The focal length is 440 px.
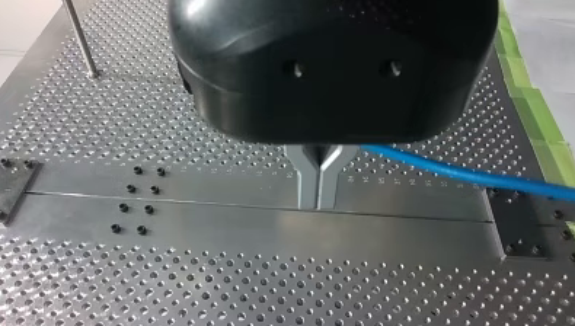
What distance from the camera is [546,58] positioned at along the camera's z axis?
2.552ft

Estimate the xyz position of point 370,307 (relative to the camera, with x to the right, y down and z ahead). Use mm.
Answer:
(86, 151, 458)

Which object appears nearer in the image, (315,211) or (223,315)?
(223,315)

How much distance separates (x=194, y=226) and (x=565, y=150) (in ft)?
1.69

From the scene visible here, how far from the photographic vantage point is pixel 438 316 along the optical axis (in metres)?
0.45

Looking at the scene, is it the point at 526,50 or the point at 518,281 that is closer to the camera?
the point at 518,281

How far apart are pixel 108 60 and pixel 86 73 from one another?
0.142 feet

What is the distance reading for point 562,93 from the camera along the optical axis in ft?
2.32

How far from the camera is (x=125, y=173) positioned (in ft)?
1.87

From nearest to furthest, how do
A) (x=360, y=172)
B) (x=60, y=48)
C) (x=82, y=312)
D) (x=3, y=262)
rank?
1. (x=82, y=312)
2. (x=3, y=262)
3. (x=360, y=172)
4. (x=60, y=48)

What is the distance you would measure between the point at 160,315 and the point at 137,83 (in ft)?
1.27

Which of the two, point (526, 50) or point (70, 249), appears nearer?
point (70, 249)

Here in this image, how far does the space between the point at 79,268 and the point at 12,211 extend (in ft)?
0.41

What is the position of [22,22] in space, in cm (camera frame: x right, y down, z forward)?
(-103.7, -55.0, 174.6)

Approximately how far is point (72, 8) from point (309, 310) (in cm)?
51.7

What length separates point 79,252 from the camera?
49.2 centimetres

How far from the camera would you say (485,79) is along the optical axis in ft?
2.37

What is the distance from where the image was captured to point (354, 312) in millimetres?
454

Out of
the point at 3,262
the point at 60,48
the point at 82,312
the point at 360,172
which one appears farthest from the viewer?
the point at 60,48

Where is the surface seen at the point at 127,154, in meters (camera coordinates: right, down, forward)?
(-0.215, -0.011, 0.593)

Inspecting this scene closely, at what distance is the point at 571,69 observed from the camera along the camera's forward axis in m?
0.76

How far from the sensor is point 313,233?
51.7 centimetres

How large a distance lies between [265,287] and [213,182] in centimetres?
16.1
